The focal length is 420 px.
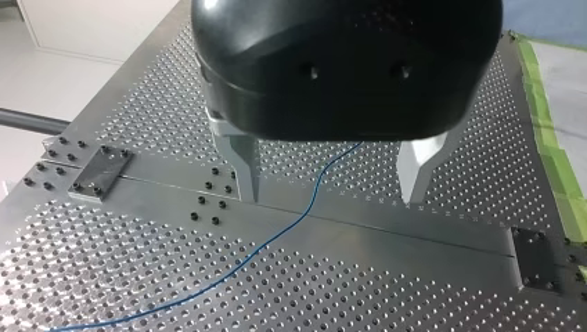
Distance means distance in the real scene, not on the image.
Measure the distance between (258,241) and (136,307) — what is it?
0.17 m

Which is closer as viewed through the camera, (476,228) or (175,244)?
(175,244)

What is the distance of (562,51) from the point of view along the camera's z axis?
1.03m

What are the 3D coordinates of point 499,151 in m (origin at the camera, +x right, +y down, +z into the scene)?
(0.352, -0.049, 0.741)

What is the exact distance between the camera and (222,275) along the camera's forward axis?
1.714ft

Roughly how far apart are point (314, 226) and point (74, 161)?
37.0 centimetres

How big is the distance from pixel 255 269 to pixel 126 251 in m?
0.17

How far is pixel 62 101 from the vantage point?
176.5cm

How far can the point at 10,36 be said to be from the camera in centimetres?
204.0

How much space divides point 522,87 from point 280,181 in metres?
0.59

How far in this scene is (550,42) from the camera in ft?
3.48

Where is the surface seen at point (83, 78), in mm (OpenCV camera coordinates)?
(-955, -450, 1882)

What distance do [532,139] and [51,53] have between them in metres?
2.06

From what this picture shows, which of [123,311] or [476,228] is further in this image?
[476,228]

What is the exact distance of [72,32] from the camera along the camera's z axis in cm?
187.9

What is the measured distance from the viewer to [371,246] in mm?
576

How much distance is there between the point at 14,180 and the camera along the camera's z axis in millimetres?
1559

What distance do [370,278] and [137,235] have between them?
0.31 meters

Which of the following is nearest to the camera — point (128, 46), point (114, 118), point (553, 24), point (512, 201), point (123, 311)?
point (123, 311)

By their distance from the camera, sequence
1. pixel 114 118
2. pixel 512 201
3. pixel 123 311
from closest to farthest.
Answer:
pixel 123 311
pixel 512 201
pixel 114 118

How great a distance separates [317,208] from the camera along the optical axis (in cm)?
61.3

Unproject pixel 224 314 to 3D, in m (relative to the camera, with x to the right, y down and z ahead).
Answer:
(-0.085, 0.158, 0.490)

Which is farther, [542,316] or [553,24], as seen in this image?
[553,24]
